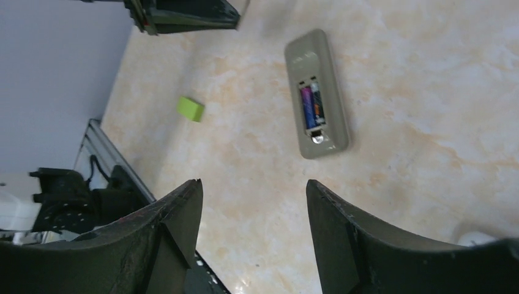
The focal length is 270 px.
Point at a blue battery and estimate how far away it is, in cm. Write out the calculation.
Pixel: (307, 97)
Endpoints: (305, 87), (312, 127)
Size in pixels = √((312 - 305)² + (127 - 87)²) = 41 px
Actual size ≈ 4.3 cm
Distance = focal length × actual size / size in pixels = 270 × 4.3 / 41 = 28.3 cm
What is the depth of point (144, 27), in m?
0.25
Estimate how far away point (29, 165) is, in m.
0.61
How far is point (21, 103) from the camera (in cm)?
54.9
